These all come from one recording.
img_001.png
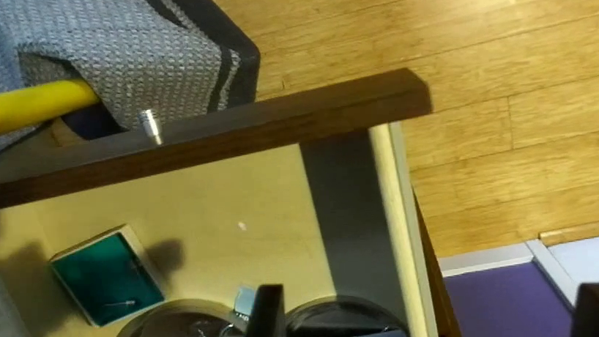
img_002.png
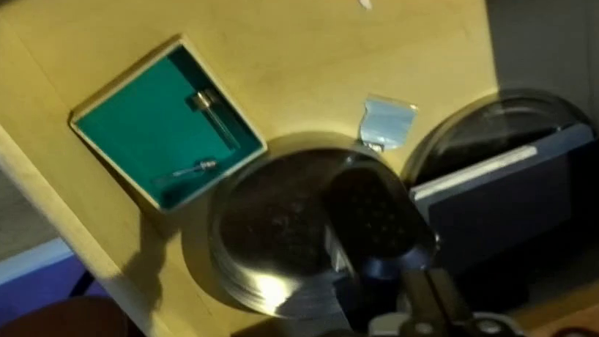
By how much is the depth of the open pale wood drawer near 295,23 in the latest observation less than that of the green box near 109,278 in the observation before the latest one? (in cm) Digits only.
17.7
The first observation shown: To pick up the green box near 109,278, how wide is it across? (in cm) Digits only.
7.0
